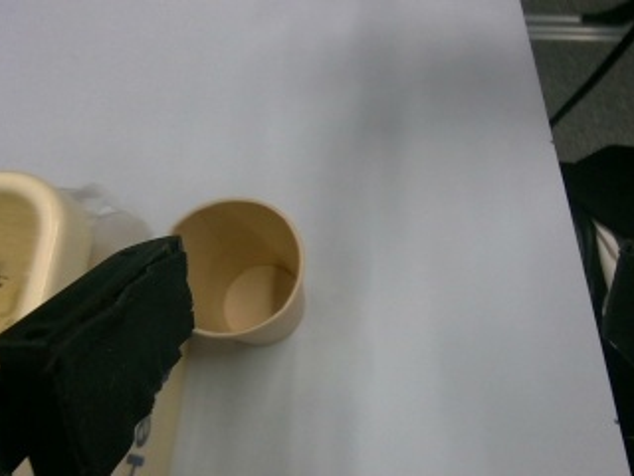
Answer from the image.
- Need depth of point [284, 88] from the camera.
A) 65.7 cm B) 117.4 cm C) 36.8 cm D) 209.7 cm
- C
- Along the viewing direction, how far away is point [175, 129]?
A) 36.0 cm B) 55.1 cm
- A
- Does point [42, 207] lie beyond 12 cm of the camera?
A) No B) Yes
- B
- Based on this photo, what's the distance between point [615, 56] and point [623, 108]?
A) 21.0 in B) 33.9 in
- B
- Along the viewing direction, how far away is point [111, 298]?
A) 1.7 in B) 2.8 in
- B
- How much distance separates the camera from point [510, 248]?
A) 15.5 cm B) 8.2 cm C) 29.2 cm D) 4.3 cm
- C
